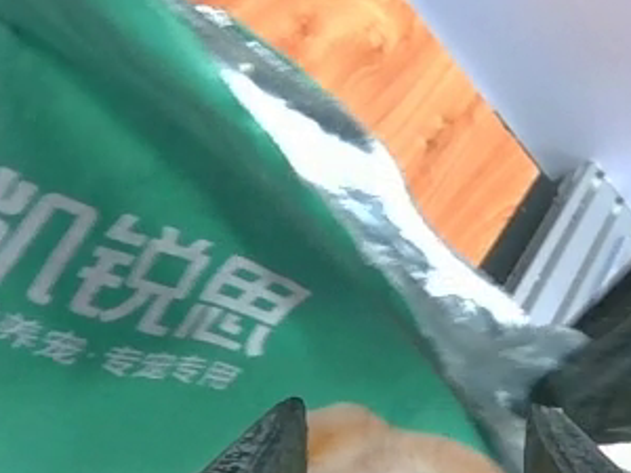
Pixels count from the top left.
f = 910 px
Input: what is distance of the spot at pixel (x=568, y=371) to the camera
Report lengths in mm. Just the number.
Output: 144
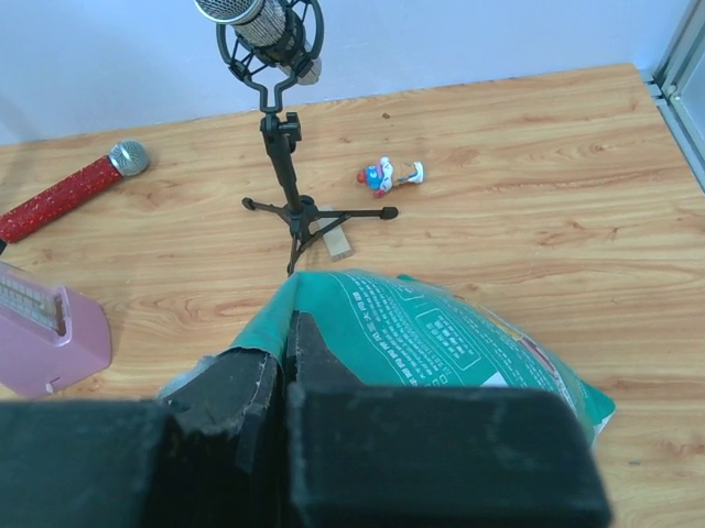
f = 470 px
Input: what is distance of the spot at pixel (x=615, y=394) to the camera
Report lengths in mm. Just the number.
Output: 453
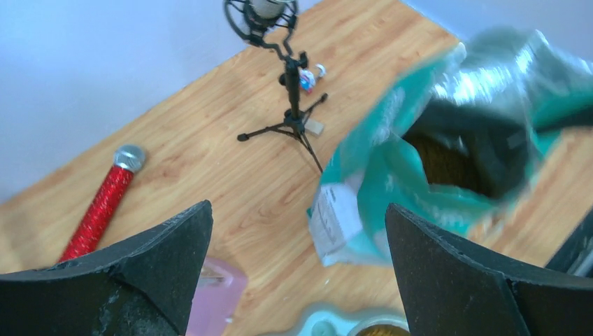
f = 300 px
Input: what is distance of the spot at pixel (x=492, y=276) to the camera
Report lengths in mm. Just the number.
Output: 68
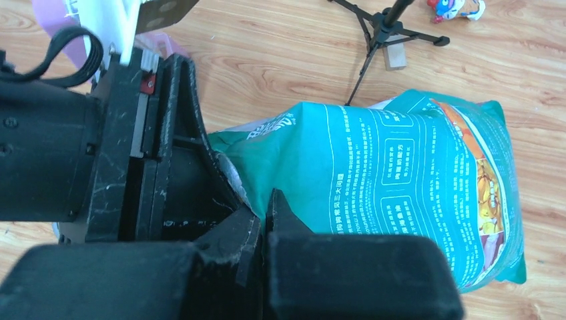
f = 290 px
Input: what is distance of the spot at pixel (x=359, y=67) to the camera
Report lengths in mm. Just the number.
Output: 421
